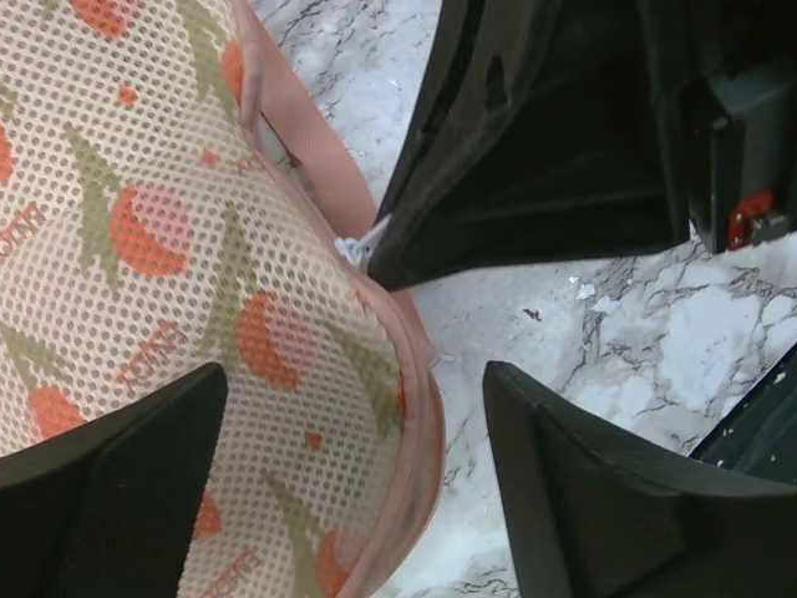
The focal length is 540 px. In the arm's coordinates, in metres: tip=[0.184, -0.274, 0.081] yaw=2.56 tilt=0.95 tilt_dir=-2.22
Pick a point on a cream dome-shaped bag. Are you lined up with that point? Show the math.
Cream dome-shaped bag: at (90, 246)
Where the gripper would land if lowered vertically: (353, 373)
Offset right in the image ≈ -0.072 m
Offset up in the image ≈ 0.035 m
Image right, in the arm's axes = (cos(yaw), sin(yaw)) = (cos(2.56), sin(2.56)) = (-0.836, 0.549)
Image up, in the arm's axes = (-sin(yaw), cos(yaw)) = (-0.549, -0.836)
Move = offset right · image right + offset up · image up = -0.072 · (-0.836, 0.549) + 0.035 · (-0.549, -0.836) = (0.041, -0.069) m
New position = tip + move = (0.184, -0.274) + (0.041, -0.069) = (0.225, -0.343) m
Length of the move = √(0.041² + (-0.069)²) = 0.080 m
Lined up (within 0.02 m)? 0.080 ≥ 0.02, so no
